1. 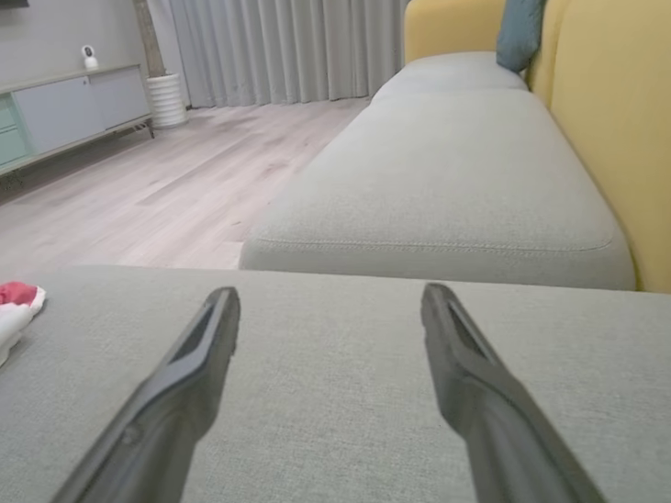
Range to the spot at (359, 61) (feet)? Around 12.0 ft.
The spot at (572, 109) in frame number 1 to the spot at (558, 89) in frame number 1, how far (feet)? Around 0.8 ft.
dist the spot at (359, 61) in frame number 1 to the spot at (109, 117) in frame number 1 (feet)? Around 6.4 ft.
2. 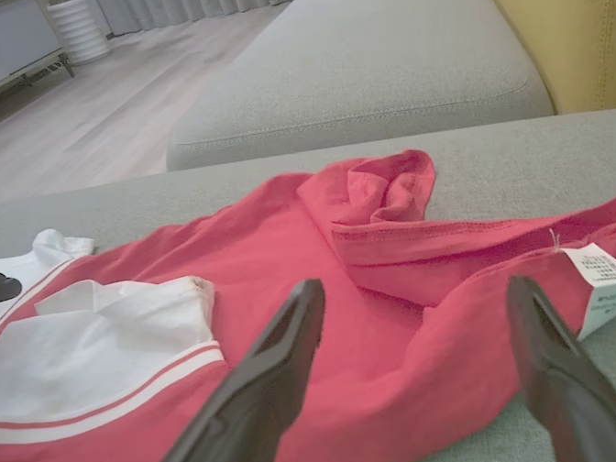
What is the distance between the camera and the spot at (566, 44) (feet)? Around 1.7 ft.
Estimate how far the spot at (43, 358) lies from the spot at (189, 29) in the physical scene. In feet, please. Around 12.1 ft.
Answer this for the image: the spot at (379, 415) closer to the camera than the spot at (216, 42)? Yep.
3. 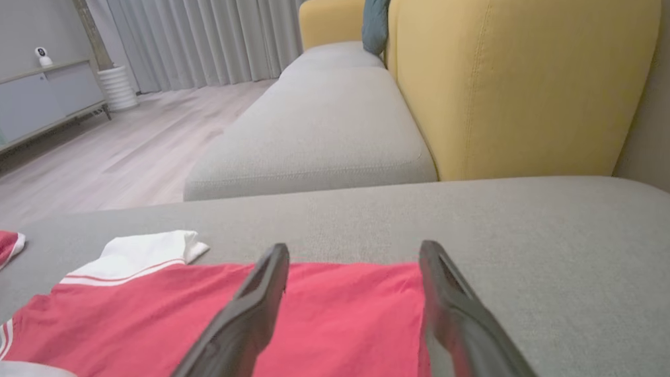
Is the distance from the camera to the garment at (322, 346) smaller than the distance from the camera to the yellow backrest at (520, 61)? Yep.
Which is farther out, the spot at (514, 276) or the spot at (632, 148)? The spot at (632, 148).
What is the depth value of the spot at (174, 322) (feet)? Around 1.0 ft.
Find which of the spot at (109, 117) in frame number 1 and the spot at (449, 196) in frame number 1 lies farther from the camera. The spot at (109, 117) in frame number 1.
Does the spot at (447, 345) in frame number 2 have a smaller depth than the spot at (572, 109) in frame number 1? Yep.
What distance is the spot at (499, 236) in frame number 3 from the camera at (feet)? Around 1.1 ft.
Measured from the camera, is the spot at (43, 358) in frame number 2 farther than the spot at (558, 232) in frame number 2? Yep.
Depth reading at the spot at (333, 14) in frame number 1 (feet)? Around 11.6 ft.
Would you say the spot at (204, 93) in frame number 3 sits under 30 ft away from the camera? Yep.
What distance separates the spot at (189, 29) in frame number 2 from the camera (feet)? Around 11.7 ft.
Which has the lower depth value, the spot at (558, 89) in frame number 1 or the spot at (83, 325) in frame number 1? The spot at (83, 325) in frame number 1.
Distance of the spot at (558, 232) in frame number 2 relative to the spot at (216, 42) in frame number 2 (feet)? Around 10.0 ft.
